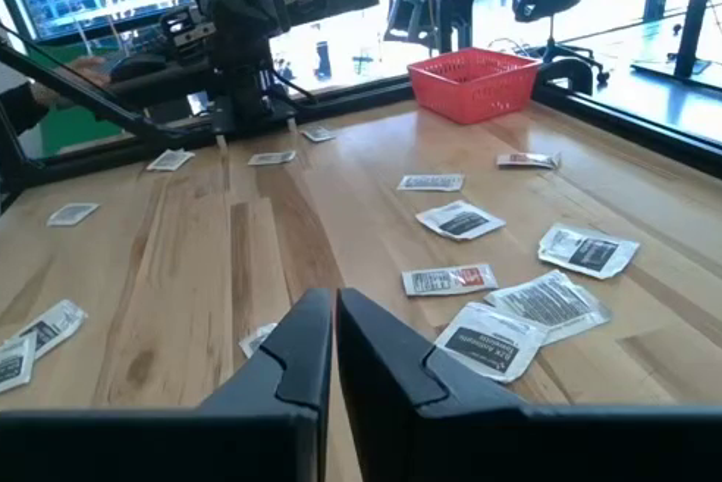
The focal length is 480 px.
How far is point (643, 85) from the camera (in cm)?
299.1
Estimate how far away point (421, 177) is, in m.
0.49
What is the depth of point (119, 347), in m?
0.35
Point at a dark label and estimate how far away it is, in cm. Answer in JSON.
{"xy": [477, 346], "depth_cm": 28.3}
